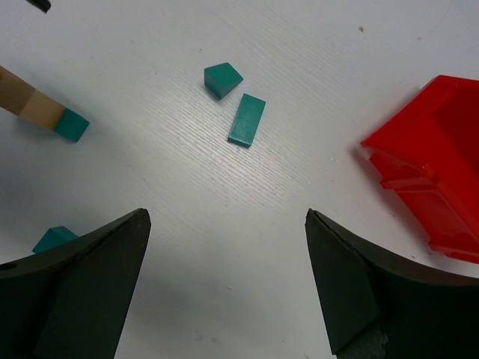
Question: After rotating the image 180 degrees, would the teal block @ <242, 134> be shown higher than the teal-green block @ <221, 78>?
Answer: yes

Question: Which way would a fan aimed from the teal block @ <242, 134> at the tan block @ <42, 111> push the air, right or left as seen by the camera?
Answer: left

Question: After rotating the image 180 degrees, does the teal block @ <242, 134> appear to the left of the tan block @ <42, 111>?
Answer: yes

